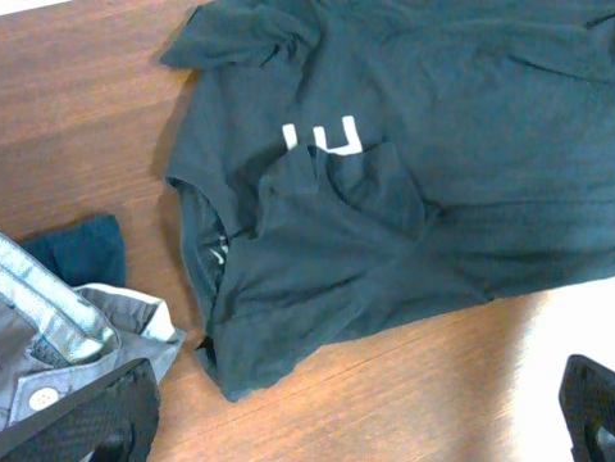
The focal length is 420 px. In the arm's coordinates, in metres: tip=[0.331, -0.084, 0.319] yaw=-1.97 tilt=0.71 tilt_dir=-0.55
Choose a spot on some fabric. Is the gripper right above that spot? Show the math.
Fabric: pixel (447, 154)
Going straight down, the gripper lands at: (318, 347)
Error right in the picture ≈ 0.137 m
Error up in the picture ≈ 0.211 m
Picture right, in the arm's axes = (cos(yaw), sin(yaw)) = (cos(-1.97), sin(-1.97)) = (-0.389, -0.921)
Picture up, in the arm's axes = (-sin(yaw), cos(yaw)) = (0.921, -0.389)
Move = error right * picture right + error up * picture up = 0.137 * (-0.389, -0.921) + 0.211 * (0.921, -0.389) = (0.141, -0.208) m
Goal = tip + move = (0.331, -0.084) + (0.141, -0.208) = (0.472, -0.292) m
Length of the move = sqrt(0.141^2 + (-0.208)^2) = 0.251 m
Lined up (within 0.02 m)? 0.251 >= 0.02, so no
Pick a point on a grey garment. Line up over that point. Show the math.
Grey garment: pixel (44, 335)
Going straight down, the gripper lands at: (318, 347)
Error right in the picture ≈ -0.207 m
Error up in the picture ≈ 0.007 m
Picture right, in the arm's axes = (cos(yaw), sin(yaw)) = (cos(-1.97), sin(-1.97)) = (-0.389, -0.921)
Picture up, in the arm's axes = (-sin(yaw), cos(yaw)) = (0.921, -0.389)
Move = error right * picture right + error up * picture up = -0.207 * (-0.389, -0.921) + 0.007 * (0.921, -0.389) = (0.087, 0.188) m
Goal = tip + move = (0.331, -0.084) + (0.087, 0.188) = (0.418, 0.104) m
Length of the move = sqrt(0.087^2 + 0.188^2) = 0.207 m
Lined up already (within 0.02 m)? 0.207 >= 0.02, so no
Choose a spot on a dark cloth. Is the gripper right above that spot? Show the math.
Dark cloth: pixel (81, 250)
Going straight down, the gripper lands at: (318, 347)
Error right in the picture ≈ -0.224 m
Error up in the picture ≈ 0.083 m
Picture right, in the arm's axes = (cos(yaw), sin(yaw)) = (cos(-1.97), sin(-1.97)) = (-0.389, -0.921)
Picture up, in the arm's axes = (-sin(yaw), cos(yaw)) = (0.921, -0.389)
Move = error right * picture right + error up * picture up = -0.224 * (-0.389, -0.921) + 0.083 * (0.921, -0.389) = (0.164, 0.174) m
Goal = tip + move = (0.331, -0.084) + (0.164, 0.174) = (0.495, 0.090) m
Length of the move = sqrt(0.164^2 + 0.174^2) = 0.239 m
Lined up (within 0.02 m)? 0.239 >= 0.02, so no
